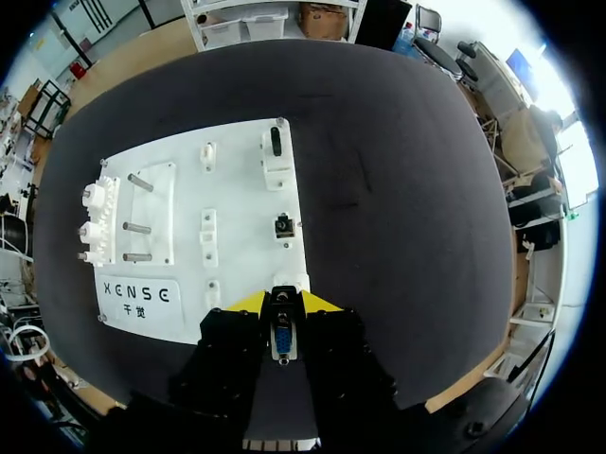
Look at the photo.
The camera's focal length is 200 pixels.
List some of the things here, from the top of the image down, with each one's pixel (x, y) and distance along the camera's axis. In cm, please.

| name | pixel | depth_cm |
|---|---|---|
| white assembly board | [204, 219] | 19.4 |
| metal peg | [140, 229] | 16.5 |
| metal peg | [130, 257] | 14.2 |

